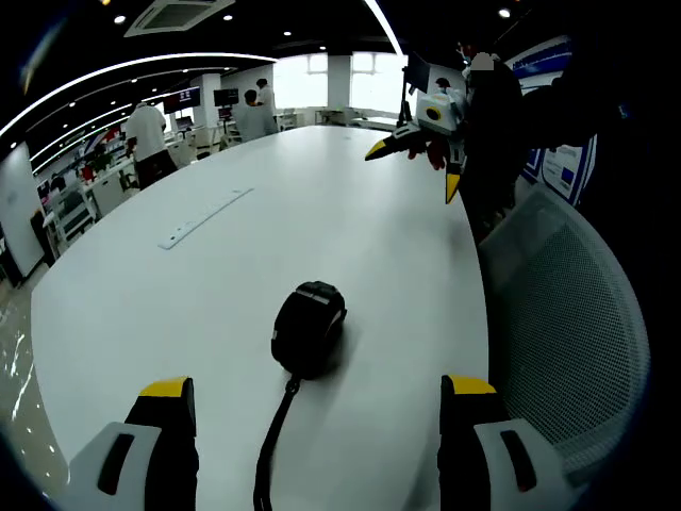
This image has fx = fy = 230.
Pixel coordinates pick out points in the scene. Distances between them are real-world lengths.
direct distance the spot at (462, 122)–the spot at (353, 306) ... 334 mm
the spot at (462, 122) camera range ... 257 mm
the spot at (169, 176) vs the spot at (328, 415) depth delta ... 568 mm
range delta the spot at (232, 238) minus the spot at (226, 439) ... 230 mm
3D distance between the spot at (155, 293) and the spot at (328, 415) ... 313 mm
